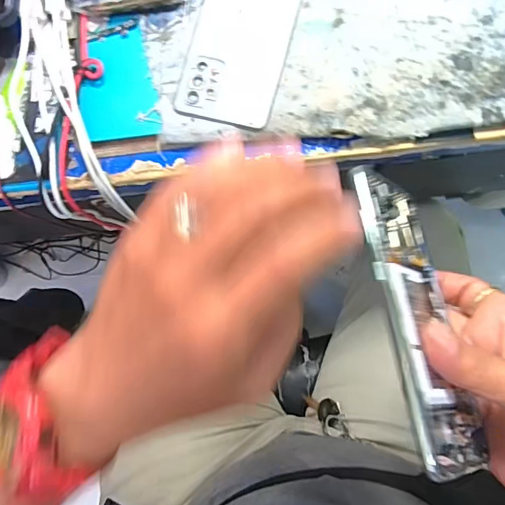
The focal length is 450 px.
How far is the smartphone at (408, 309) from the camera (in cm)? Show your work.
Edge pixels: (372, 170), (454, 480)
True size across the line of sight ≈ 17.7 cm
Size in pixels = √((454 - 372)² + (480 - 170)²) = 321 px
Distance from the camera = focal length × true size / size in pixels = 450 × 17.7 / 321 = 24.8 cm
